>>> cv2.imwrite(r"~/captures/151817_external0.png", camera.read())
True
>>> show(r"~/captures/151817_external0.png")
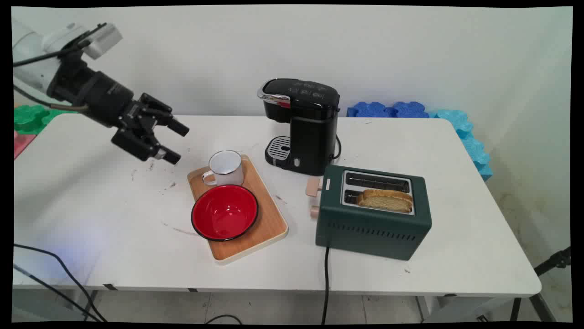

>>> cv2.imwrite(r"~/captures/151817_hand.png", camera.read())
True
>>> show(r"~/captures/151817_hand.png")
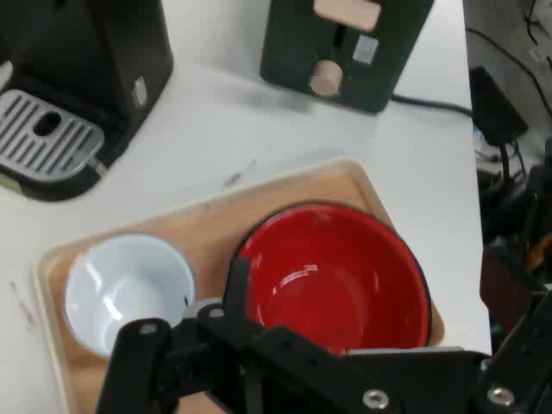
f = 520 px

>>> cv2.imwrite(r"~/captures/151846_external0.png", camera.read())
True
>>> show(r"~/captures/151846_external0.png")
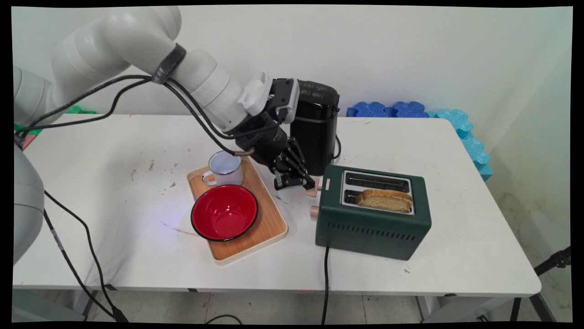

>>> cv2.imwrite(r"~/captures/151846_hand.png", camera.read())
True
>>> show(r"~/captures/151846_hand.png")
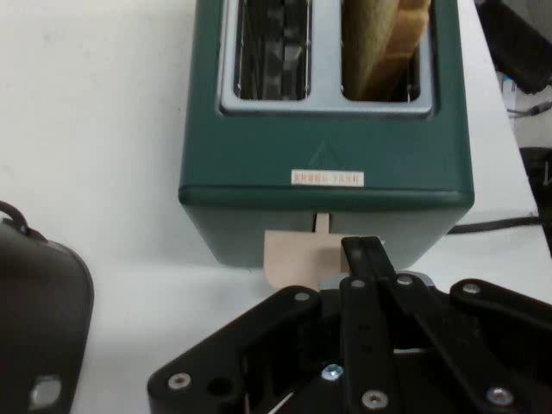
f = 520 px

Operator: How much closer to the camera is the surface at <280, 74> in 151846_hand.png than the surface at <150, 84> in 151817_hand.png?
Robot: 0.128 metres.
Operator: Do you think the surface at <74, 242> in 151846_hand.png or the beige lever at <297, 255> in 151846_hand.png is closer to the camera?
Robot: The beige lever at <297, 255> in 151846_hand.png.
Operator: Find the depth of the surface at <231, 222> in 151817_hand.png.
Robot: 0.470 metres.
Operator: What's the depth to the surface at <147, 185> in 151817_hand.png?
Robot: 0.477 metres.
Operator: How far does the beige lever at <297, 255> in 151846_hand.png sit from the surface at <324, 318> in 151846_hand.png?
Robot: 0.079 metres.
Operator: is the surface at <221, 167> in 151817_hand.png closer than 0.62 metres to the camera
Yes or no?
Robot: Yes.
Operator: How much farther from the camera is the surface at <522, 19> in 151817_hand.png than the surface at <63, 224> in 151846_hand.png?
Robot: 1.068 metres.
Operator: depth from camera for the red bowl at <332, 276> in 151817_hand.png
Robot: 0.447 metres.
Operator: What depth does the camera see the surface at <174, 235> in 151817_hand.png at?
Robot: 0.460 metres.
